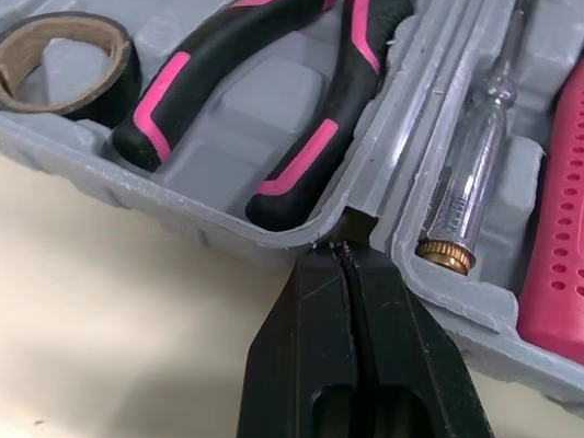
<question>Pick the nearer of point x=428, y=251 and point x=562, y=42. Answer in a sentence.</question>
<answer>Point x=428, y=251 is closest.</answer>
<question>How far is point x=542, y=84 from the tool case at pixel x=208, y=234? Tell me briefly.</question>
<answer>approx 113 mm</answer>
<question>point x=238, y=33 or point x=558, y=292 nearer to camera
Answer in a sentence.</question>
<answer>It's point x=558, y=292.</answer>
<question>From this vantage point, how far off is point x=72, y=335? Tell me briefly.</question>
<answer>Around 99 mm.</answer>
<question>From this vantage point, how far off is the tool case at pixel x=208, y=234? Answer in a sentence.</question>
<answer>The depth is 101 mm.</answer>
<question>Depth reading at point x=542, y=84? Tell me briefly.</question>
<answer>Looks like 134 mm.</answer>
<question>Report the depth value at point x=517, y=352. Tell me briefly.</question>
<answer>Estimated at 86 mm.</answer>
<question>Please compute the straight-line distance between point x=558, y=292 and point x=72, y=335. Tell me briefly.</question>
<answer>Just about 109 mm.</answer>
